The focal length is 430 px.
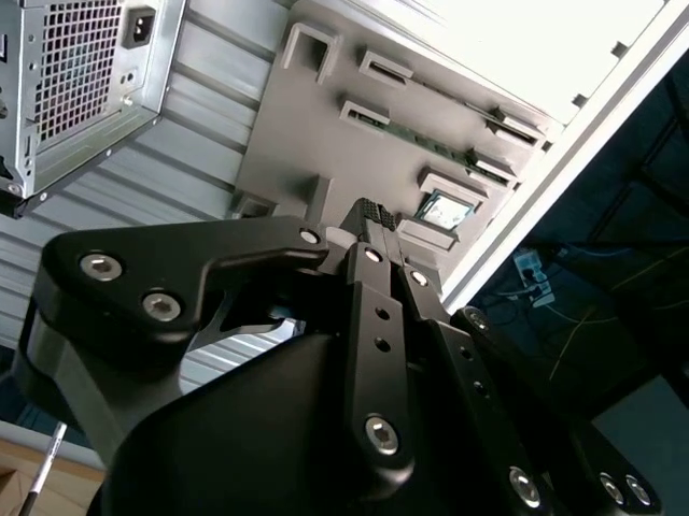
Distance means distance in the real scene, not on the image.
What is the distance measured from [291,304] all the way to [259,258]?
0.063ft

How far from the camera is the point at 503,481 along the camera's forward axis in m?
0.066

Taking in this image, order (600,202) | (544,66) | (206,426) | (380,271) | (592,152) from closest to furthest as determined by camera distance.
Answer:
(206,426)
(380,271)
(544,66)
(592,152)
(600,202)

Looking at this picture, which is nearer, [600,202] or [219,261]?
[219,261]

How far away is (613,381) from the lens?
162.4 centimetres

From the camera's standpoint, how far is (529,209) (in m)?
0.377

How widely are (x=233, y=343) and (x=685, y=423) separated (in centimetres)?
160.2

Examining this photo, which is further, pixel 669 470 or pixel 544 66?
pixel 669 470

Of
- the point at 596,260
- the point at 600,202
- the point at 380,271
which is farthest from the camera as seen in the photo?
the point at 596,260

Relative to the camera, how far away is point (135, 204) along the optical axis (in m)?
0.398

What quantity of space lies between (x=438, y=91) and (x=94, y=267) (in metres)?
0.299

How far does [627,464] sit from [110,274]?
109 mm

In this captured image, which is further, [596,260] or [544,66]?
[596,260]

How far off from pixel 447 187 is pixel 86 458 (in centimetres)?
91.9

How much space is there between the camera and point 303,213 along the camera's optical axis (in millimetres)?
385

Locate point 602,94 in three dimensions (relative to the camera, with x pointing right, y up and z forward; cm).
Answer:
(19.8, 12.4, 32.1)

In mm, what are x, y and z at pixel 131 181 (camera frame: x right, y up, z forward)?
(-192, 68, 384)

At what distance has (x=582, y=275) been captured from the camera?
1346mm

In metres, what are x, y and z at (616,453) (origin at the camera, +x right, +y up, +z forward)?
(0.058, -0.042, 0.090)

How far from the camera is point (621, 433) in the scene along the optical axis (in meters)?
1.589

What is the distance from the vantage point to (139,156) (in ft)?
1.216

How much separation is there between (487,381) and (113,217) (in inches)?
16.10

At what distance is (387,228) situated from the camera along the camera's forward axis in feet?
0.503
